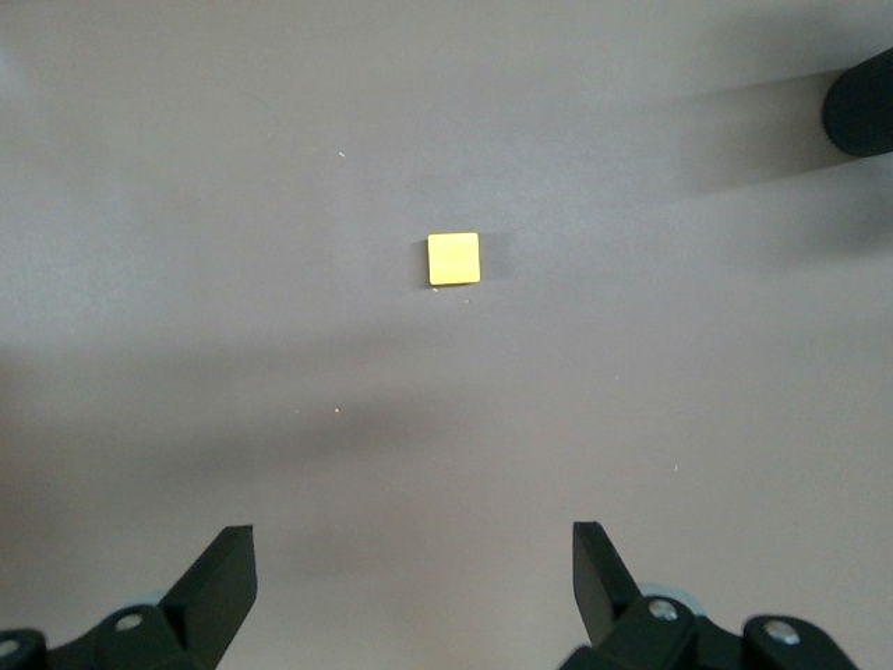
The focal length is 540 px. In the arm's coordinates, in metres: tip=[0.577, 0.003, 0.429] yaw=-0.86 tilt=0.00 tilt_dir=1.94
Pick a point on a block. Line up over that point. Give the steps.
Block: pixel (455, 258)
Going straight down, the gripper lands at: (437, 346)
Error right in the image ≈ 0.020 m
Error up in the image ≈ 0.094 m
Image right, in the arm's axes = (cos(yaw), sin(yaw)) = (cos(-0.86), sin(-0.86)) = (0.652, -0.758)
Image up, in the arm's axes = (-sin(yaw), cos(yaw)) = (0.758, 0.652)
Move = error right × image right + error up × image up = 0.020 × (0.652, -0.758) + 0.094 × (0.758, 0.652) = (0.084, 0.046) m
Target = tip + move = (0.577, 0.003) + (0.084, 0.046) = (0.661, 0.049) m
Length of the move = √(0.084² + 0.046²) = 0.096 m
Lined up before moving (within 0.02 m)? 0.096 ≥ 0.02, so no
